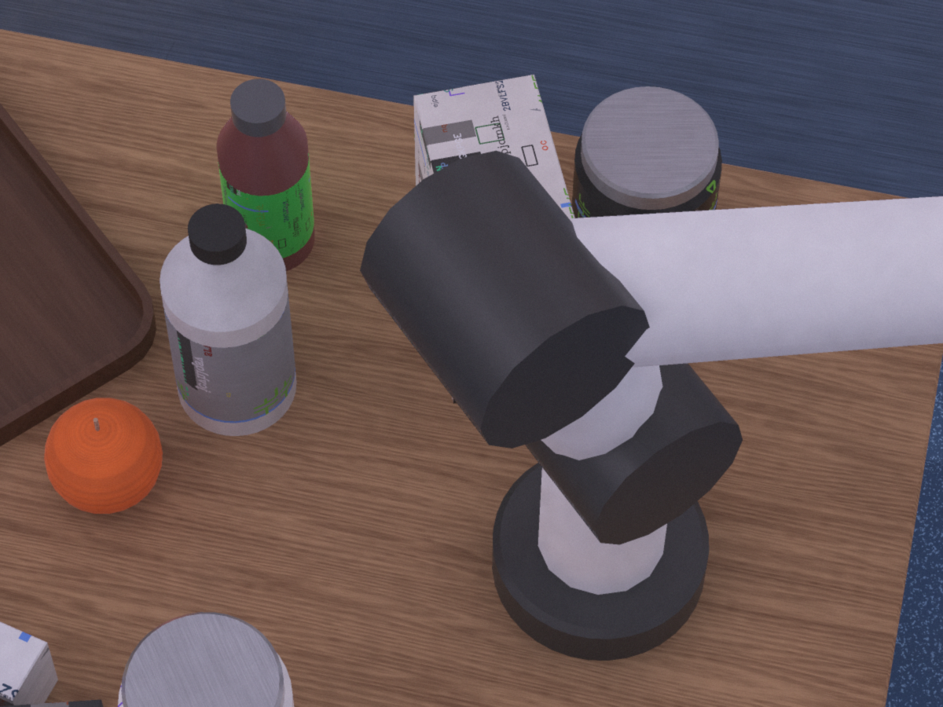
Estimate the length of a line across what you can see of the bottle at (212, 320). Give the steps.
Real size ≈ 6.6 cm
Opposite edges: (167, 326), (289, 312)
Size in pixels = √((289 - 167)² + (326 - 312)²) = 123 px
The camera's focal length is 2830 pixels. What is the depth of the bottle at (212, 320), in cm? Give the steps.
Depth = focal length × real size / size in pixels = 2830 × 6.6 / 123 = 151.9 cm
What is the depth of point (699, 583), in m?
1.51
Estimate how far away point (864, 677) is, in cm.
151.6
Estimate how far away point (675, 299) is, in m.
1.24
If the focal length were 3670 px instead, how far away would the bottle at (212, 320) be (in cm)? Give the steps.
Depth = focal length × real size / size in pixels = 3670 × 6.6 / 123 = 196.9 cm
